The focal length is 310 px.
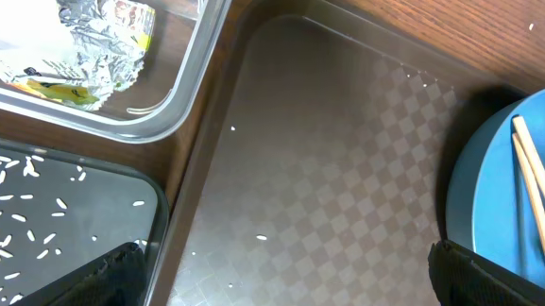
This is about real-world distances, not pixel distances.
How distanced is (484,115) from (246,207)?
0.729 feet

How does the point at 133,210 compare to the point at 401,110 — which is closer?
the point at 133,210

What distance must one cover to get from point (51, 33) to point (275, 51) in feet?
0.418

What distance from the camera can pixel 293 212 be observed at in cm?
21.7

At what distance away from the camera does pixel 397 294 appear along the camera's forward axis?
237 millimetres

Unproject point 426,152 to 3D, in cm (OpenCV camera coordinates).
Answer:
(12.6, 0.0, 24.6)

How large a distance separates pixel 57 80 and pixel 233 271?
0.148 m

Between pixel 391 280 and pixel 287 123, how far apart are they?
5.80 inches

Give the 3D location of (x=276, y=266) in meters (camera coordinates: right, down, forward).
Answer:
(0.003, 0.079, 0.214)

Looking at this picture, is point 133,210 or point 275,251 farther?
point 275,251

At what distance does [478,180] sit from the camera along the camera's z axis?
0.199 metres

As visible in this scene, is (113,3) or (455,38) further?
(455,38)

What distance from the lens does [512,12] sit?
0.273 m

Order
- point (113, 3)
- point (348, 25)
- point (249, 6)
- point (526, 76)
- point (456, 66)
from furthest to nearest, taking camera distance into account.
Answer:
1. point (526, 76)
2. point (456, 66)
3. point (348, 25)
4. point (249, 6)
5. point (113, 3)

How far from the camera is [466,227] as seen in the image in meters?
0.204

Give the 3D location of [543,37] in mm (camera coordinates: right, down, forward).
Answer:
(263, -112, 283)

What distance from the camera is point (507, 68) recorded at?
0.271 m

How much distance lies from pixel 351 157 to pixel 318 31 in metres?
0.096

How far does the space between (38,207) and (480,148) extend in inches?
11.25

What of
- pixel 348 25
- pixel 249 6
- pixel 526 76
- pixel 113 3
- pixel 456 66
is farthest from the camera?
pixel 526 76

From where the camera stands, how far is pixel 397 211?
23.8cm

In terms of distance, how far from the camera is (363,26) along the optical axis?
0.229 metres

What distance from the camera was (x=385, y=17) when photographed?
24.0 centimetres
